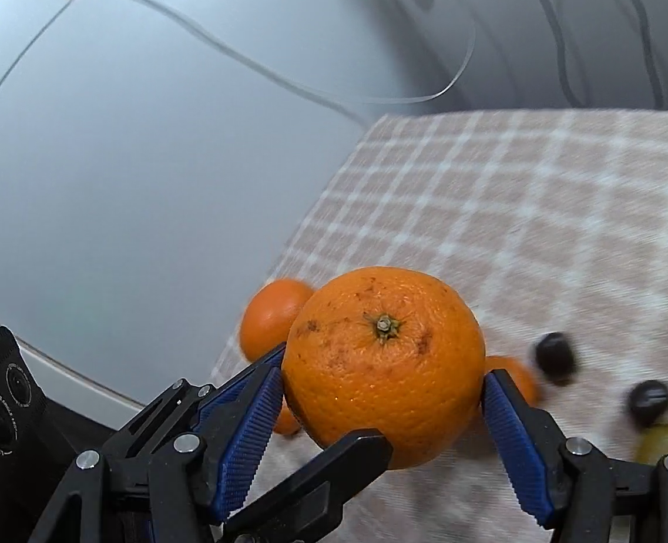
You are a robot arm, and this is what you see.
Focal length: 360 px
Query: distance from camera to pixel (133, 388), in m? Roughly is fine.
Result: Around 0.36 meters.
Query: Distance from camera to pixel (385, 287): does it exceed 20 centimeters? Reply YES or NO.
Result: NO
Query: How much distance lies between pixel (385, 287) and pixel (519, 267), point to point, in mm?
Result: Estimated: 124 millimeters.
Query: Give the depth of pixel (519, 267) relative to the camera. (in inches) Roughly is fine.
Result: Looks like 8 inches.
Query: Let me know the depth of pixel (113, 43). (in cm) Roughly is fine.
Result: It's 27 centimeters away.
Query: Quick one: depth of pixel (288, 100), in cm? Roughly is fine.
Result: About 39 centimeters from the camera.
